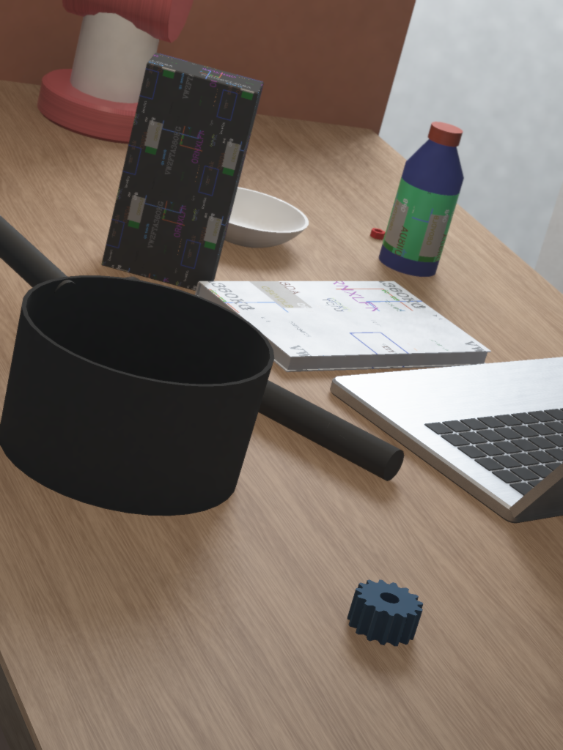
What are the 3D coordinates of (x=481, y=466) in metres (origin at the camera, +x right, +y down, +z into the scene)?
(0.146, 0.067, 1.422)

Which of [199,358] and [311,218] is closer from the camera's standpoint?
[199,358]

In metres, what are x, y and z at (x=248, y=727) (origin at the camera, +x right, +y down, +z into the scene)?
(-0.018, 0.191, 1.056)

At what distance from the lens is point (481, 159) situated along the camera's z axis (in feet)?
13.133

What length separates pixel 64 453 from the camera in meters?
1.238

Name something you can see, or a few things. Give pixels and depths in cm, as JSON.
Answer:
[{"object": "gear", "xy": [385, 612], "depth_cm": 116.9}, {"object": "book", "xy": [346, 324], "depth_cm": 161.7}]

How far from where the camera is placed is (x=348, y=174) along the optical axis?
2068mm

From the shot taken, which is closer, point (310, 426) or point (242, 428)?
point (242, 428)

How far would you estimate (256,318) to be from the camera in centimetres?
157.9

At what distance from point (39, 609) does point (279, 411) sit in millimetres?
350

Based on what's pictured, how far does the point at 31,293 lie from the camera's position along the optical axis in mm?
1290

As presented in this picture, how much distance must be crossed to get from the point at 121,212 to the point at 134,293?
273 millimetres

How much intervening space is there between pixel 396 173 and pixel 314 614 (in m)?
1.007

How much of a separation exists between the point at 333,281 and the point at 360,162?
0.442 metres

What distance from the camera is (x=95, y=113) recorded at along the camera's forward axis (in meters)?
1.949

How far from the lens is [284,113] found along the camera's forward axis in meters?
2.211

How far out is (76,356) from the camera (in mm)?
1214

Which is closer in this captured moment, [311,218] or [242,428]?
[242,428]
